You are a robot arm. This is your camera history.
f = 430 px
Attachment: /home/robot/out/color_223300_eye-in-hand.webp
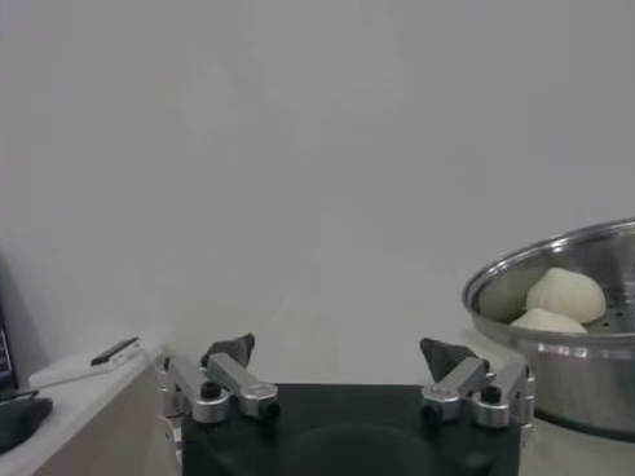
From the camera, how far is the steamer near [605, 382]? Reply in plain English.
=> I'd estimate 265 millimeters.
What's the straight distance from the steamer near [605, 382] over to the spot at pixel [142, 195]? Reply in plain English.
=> 673 millimeters or so.
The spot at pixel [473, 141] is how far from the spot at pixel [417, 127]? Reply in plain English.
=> Somewhere around 89 millimeters.
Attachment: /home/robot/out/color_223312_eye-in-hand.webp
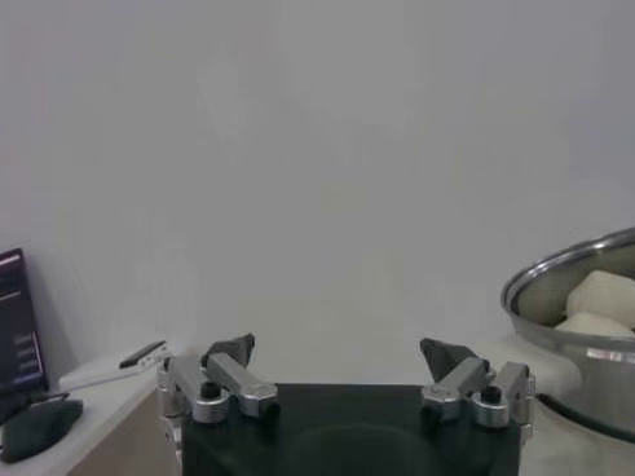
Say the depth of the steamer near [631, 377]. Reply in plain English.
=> Depth: 261 millimeters.
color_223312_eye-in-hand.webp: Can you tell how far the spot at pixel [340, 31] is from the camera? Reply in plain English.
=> Its depth is about 647 millimeters.
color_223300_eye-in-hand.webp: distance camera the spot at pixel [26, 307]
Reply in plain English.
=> It's roughly 754 millimeters from the lens.
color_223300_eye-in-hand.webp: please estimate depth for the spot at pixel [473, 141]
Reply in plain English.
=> 648 millimeters or so.
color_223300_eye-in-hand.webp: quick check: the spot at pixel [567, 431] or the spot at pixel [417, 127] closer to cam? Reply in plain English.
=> Closer: the spot at pixel [567, 431]
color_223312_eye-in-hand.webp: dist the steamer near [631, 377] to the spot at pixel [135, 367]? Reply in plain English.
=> Around 625 millimeters, point to point.
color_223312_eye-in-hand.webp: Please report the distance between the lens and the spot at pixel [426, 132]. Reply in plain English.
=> Roughly 646 millimeters from the viewpoint.
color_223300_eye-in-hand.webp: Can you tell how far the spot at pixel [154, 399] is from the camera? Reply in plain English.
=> Estimated at 752 millimeters.
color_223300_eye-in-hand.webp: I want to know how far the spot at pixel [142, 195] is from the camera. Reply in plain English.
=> Roughly 713 millimeters from the viewpoint.
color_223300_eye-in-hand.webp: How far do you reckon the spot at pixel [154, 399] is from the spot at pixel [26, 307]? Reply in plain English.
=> About 280 millimeters apart.
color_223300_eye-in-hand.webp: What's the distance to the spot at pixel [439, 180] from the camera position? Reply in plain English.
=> 662 millimeters.
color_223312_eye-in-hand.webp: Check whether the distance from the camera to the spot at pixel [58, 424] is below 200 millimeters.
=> Nope
